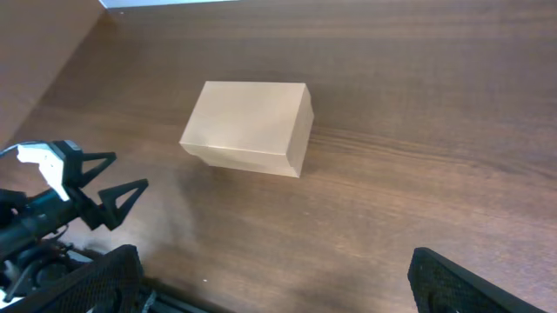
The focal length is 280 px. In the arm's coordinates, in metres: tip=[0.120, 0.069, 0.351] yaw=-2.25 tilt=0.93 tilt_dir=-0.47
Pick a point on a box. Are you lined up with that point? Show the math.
Box: pixel (248, 129)
Spot straight below the gripper: (343, 290)
Gap right in the picture ≈ -0.120 m
Gap up in the picture ≈ 0.232 m
Picture right, in the arm's axes = (cos(yaw), sin(yaw)) = (cos(-2.25), sin(-2.25)) = (-0.628, -0.778)
Picture up, in the arm's axes = (-sin(yaw), cos(yaw)) = (0.778, -0.628)
Move = gap right × picture right + gap up × picture up = -0.120 × (-0.628, -0.778) + 0.232 × (0.778, -0.628) = (0.256, -0.052) m
New position = tip + move = (0.120, 0.069) + (0.256, -0.052) = (0.376, 0.017) m
Length of the move = √(0.256² + (-0.052)²) = 0.261 m
Lined up (within 0.02 m)? 0.261 ≥ 0.02, so no
